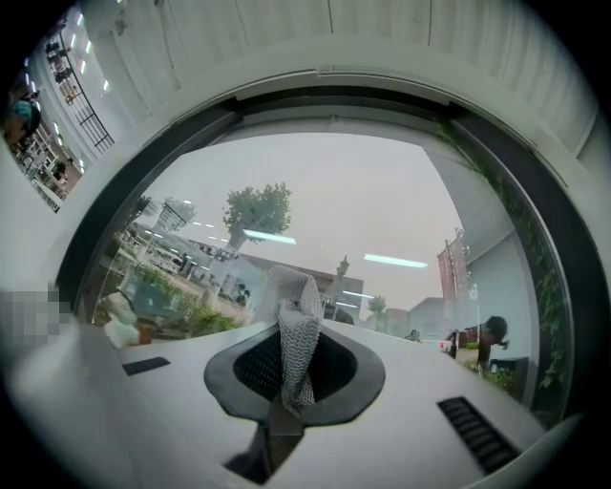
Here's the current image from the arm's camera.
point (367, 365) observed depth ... 7 cm
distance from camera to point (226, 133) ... 90 cm
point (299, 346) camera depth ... 8 cm
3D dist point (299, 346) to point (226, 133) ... 140 cm
